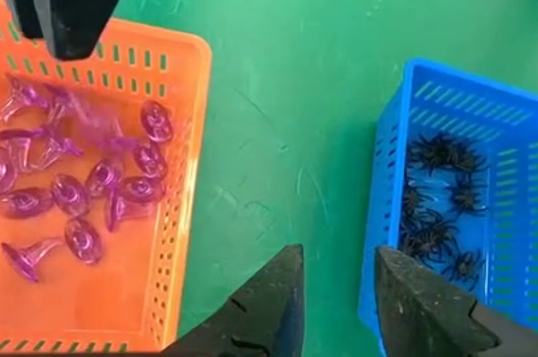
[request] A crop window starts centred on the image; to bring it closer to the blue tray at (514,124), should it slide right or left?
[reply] right
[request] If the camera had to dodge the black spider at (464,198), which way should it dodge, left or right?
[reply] left
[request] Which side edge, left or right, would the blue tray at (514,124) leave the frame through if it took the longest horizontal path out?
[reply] left
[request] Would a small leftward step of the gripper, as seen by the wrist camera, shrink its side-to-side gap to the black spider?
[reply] no
